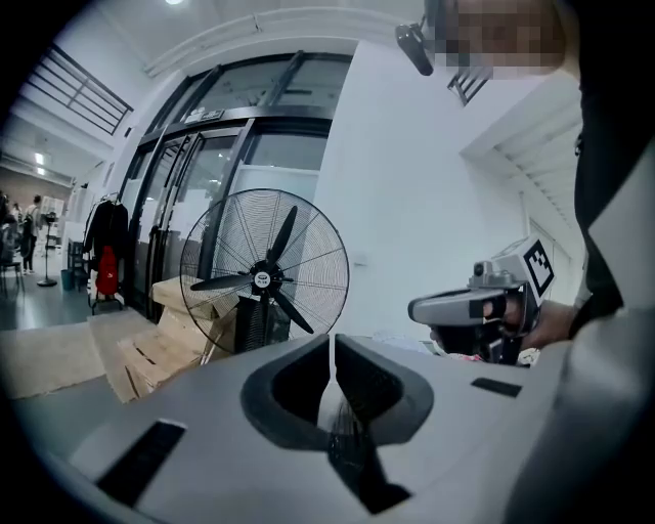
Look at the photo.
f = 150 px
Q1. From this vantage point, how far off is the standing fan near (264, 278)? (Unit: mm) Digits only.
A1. 574

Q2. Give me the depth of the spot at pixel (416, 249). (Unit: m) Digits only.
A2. 0.965

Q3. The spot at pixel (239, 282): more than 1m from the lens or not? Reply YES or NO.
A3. NO

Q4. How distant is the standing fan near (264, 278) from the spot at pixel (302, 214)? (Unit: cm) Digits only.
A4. 33.4

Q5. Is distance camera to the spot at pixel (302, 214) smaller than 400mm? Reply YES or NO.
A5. NO

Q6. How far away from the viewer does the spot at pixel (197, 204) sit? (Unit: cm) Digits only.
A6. 122.6

